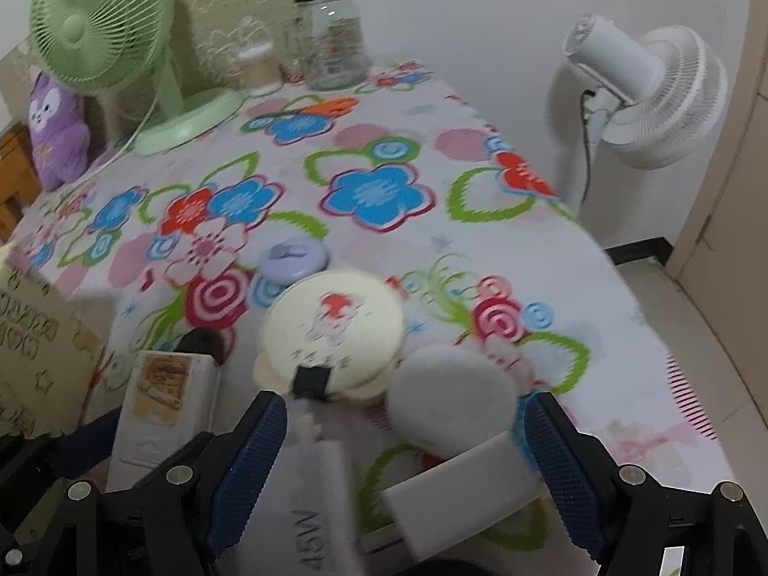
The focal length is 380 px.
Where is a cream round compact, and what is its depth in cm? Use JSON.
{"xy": [334, 326], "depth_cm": 18.5}
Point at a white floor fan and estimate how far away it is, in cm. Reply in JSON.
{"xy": [648, 92], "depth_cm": 44.8}
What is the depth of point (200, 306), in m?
0.213
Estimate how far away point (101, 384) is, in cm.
17.9
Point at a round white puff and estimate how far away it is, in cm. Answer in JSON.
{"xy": [451, 400], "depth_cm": 14.3}
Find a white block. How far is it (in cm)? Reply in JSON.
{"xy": [463, 492], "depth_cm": 10.5}
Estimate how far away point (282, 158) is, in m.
0.322
